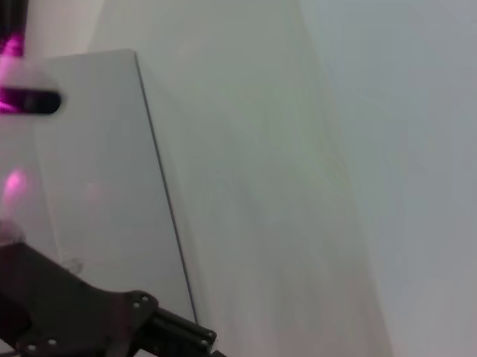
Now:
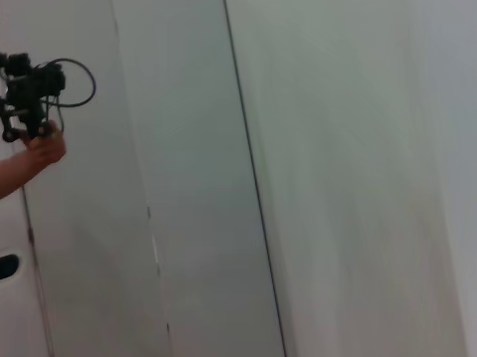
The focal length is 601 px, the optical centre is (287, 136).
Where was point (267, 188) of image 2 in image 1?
[198, 280]
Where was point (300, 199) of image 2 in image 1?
[233, 285]
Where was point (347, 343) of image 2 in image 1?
out of view
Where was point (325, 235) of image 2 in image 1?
[260, 318]
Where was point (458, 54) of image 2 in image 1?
[368, 121]
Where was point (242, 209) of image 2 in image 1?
[173, 306]
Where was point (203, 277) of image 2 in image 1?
out of view
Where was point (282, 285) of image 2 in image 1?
out of view
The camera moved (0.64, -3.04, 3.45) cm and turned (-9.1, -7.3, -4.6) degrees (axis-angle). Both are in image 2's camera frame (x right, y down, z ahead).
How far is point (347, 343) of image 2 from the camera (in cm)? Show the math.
Same point in image 1: out of view, so can't triangulate
Estimated depth ~ 120.3 cm
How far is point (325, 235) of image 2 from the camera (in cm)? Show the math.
Same point in image 1: (260, 318)
Lens distortion: small
Without the rotation = (260, 318) rotated by (9.1, 7.3, 4.6) degrees = (326, 218)
Parallax in y = 218 - 235 = -17 px
Pixels from centre = 218 - 136 = 82 px
Depth = (focal length * move down - pixels from centre * move ahead) / parallax = (601 * (-3.04) - 82 * 3.45) / (-17) = (-1827.04 - 282.9) / (-17) = -2109.94 / (-17) = 124.1 cm
